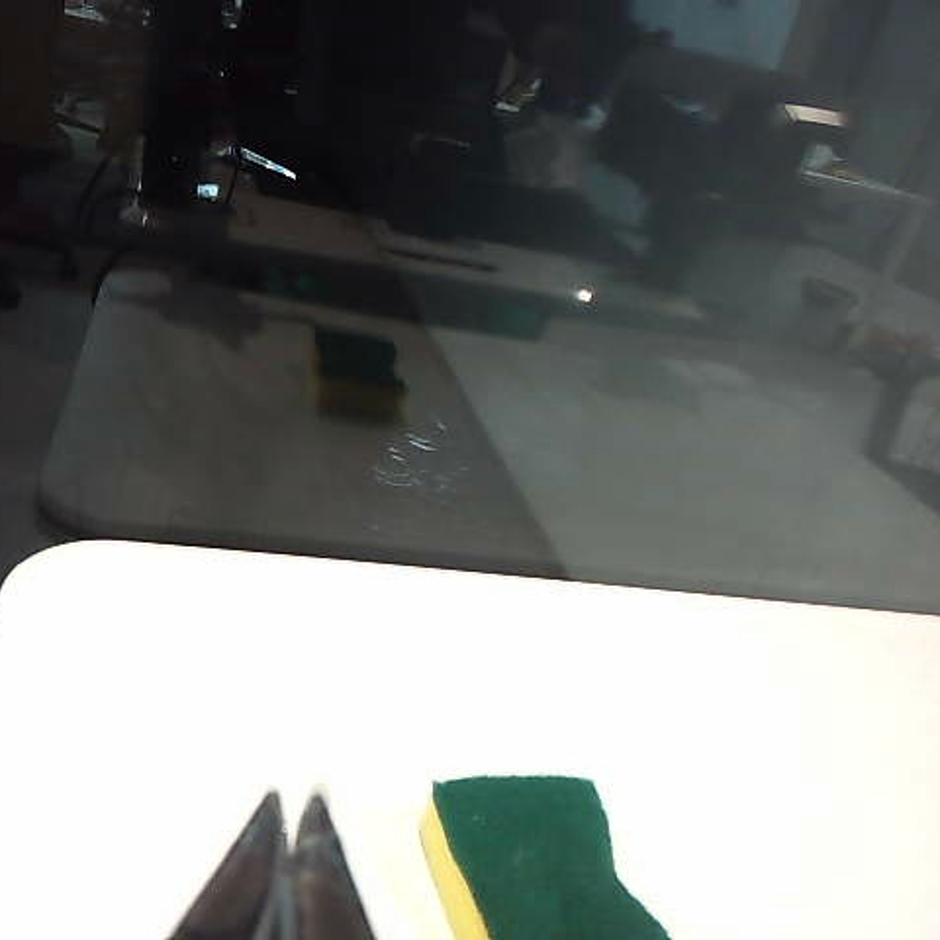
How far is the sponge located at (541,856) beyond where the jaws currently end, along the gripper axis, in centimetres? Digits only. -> 14.7
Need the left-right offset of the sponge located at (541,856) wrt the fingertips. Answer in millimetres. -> right by 65
